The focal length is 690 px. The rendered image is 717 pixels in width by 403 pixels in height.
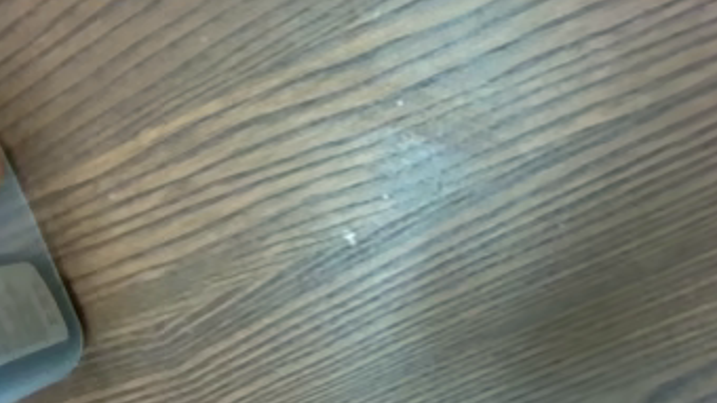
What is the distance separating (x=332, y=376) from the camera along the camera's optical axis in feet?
0.870

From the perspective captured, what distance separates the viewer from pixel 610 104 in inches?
9.50

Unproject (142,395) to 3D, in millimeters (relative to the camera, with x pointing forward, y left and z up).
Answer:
(282, 91, -82)

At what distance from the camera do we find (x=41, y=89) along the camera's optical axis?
286mm

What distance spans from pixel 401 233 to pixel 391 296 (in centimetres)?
2.5

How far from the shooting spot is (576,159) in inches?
9.61

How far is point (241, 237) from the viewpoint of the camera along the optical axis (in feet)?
0.888

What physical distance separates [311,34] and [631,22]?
0.375 feet

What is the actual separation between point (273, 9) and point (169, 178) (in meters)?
0.078

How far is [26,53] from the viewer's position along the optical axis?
0.942 feet

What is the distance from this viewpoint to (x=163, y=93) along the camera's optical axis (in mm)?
275

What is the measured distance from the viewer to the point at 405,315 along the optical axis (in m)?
0.258

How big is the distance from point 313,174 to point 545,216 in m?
0.088

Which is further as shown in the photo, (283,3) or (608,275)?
(283,3)

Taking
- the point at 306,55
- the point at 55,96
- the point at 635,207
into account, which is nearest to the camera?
the point at 635,207

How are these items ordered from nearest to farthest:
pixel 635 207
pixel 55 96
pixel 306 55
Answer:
pixel 635 207 < pixel 306 55 < pixel 55 96

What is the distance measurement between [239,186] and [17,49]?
112 mm

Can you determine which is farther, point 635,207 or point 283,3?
point 283,3

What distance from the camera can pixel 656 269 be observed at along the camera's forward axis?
240 mm

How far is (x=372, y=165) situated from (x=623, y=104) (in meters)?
0.091

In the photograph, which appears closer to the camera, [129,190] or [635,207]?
[635,207]

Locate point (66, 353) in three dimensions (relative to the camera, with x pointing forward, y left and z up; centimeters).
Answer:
(27.0, 11.7, -6.1)

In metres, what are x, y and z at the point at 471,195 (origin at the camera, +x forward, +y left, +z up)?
(0.252, -0.041, 0.002)
